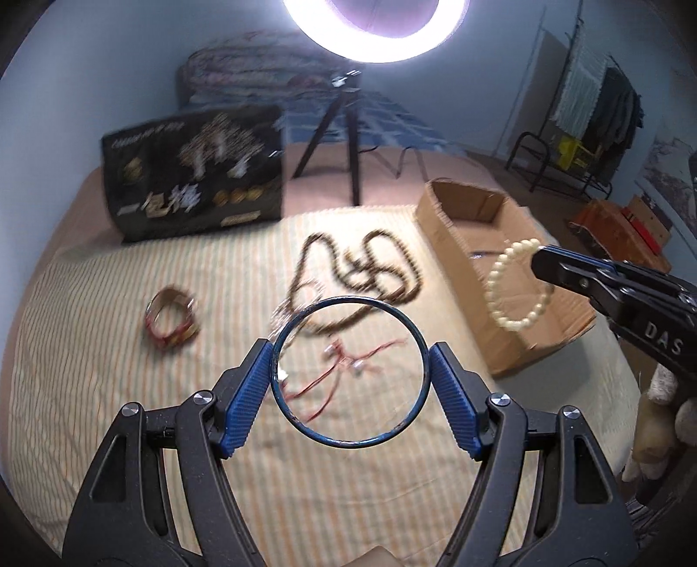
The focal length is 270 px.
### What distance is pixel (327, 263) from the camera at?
29.5 centimetres

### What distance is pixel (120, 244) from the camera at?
25.4 centimetres

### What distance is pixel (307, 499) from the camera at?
14.1 centimetres

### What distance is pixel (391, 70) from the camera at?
126.7 centimetres

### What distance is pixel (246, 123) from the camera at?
24.6 centimetres

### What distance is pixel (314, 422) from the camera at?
18.3 centimetres

